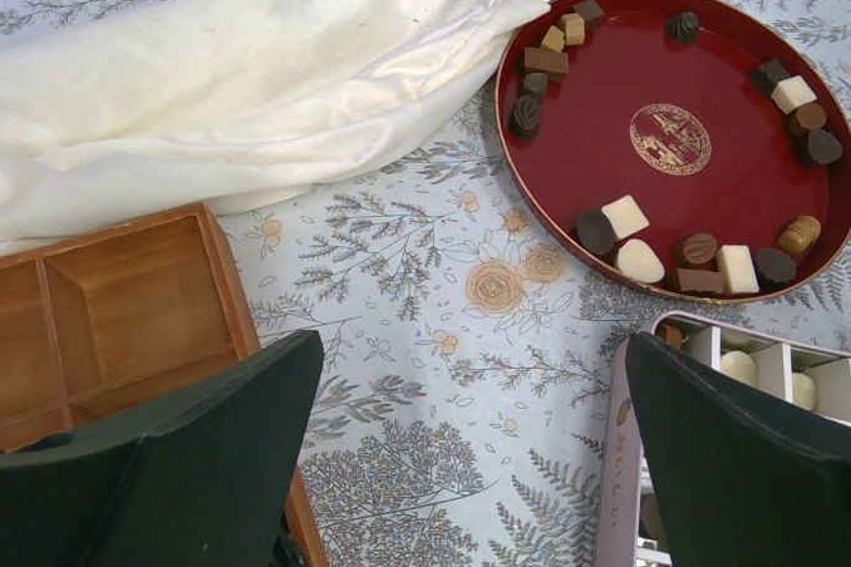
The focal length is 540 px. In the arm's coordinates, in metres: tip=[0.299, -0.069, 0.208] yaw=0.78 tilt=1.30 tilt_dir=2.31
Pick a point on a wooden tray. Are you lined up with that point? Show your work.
Wooden tray: at (97, 321)
Going straight down, the gripper lands at: (434, 436)
Gap right in the picture ≈ -0.205 m
Gap up in the picture ≈ 0.062 m
Picture right, in the arm's axes = (cos(yaw), sin(yaw)) = (cos(0.78), sin(0.78)) = (0.711, 0.703)
Picture up, in the arm's axes = (-sin(yaw), cos(yaw)) = (-0.703, 0.711)
Move = gap right * picture right + gap up * picture up = -0.205 * (0.711, 0.703) + 0.062 * (-0.703, 0.711) = (-0.189, -0.100) m
Goal = tip + move = (0.299, -0.069) + (-0.189, -0.100) = (0.110, -0.169) m
Distance to move = sqrt((-0.189)^2 + (-0.100)^2) = 0.214 m
Lined up (within 0.02 m)? 0.214 >= 0.02, so no
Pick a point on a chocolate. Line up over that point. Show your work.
Chocolate: at (525, 118)
Going straight down, the gripper lands at: (434, 436)
Gap right in the picture ≈ 0.060 m
Gap up in the picture ≈ 0.229 m
Picture right, in the arm's axes = (cos(yaw), sin(yaw)) = (cos(0.78), sin(0.78)) = (0.711, 0.703)
Picture up, in the arm's axes = (-sin(yaw), cos(yaw)) = (-0.703, 0.711)
Move = gap right * picture right + gap up * picture up = 0.060 * (0.711, 0.703) + 0.229 * (-0.703, 0.711) = (-0.118, 0.205) m
Goal = tip + move = (0.299, -0.069) + (-0.118, 0.205) = (0.181, 0.136) m
Distance to move = sqrt((-0.118)^2 + 0.205^2) = 0.237 m
Already lined up (within 0.02 m)? 0.237 >= 0.02, so no
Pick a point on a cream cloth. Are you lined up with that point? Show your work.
Cream cloth: at (259, 87)
Going straight down, the gripper lands at: (434, 436)
Gap right in the picture ≈ -0.131 m
Gap up in the picture ≈ 0.225 m
Picture right, in the arm's axes = (cos(yaw), sin(yaw)) = (cos(0.78), sin(0.78)) = (0.711, 0.703)
Picture up, in the arm's axes = (-sin(yaw), cos(yaw)) = (-0.703, 0.711)
Move = gap right * picture right + gap up * picture up = -0.131 * (0.711, 0.703) + 0.225 * (-0.703, 0.711) = (-0.251, 0.068) m
Goal = tip + move = (0.299, -0.069) + (-0.251, 0.068) = (0.048, -0.001) m
Distance to move = sqrt((-0.251)^2 + 0.068^2) = 0.260 m
Lined up (within 0.02 m)? 0.260 >= 0.02, so no
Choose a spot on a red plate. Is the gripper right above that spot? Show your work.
Red plate: at (732, 187)
Going straight down, the gripper lands at: (434, 436)
Gap right in the picture ≈ 0.230 m
Gap up in the picture ≈ 0.194 m
Picture right, in the arm's axes = (cos(yaw), sin(yaw)) = (cos(0.78), sin(0.78)) = (0.711, 0.703)
Picture up, in the arm's axes = (-sin(yaw), cos(yaw)) = (-0.703, 0.711)
Move = gap right * picture right + gap up * picture up = 0.230 * (0.711, 0.703) + 0.194 * (-0.703, 0.711) = (0.027, 0.300) m
Goal = tip + move = (0.299, -0.069) + (0.027, 0.300) = (0.326, 0.231) m
Distance to move = sqrt(0.027^2 + 0.300^2) = 0.301 m
Lined up (within 0.02 m)? 0.301 >= 0.02, so no
